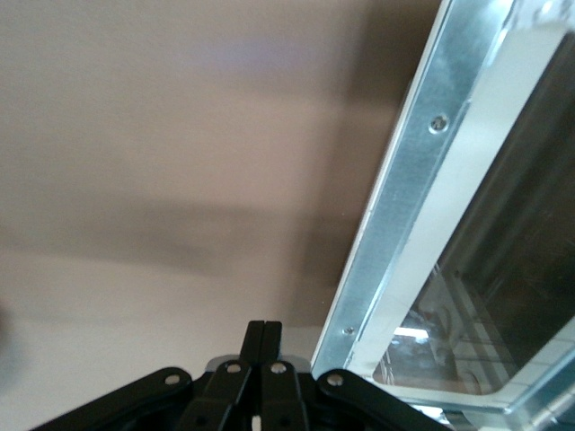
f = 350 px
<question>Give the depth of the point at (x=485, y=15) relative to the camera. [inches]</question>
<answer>About 4.0 in.</answer>
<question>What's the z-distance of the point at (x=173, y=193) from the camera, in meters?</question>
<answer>About 0.186 m.</answer>
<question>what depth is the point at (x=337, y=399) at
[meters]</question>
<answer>About 0.094 m.</answer>
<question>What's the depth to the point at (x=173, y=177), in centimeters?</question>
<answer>About 18.1 cm.</answer>
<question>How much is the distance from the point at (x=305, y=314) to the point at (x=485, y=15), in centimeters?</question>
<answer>About 19.9 cm.</answer>
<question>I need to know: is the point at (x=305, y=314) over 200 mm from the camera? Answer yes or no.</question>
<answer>Yes.</answer>
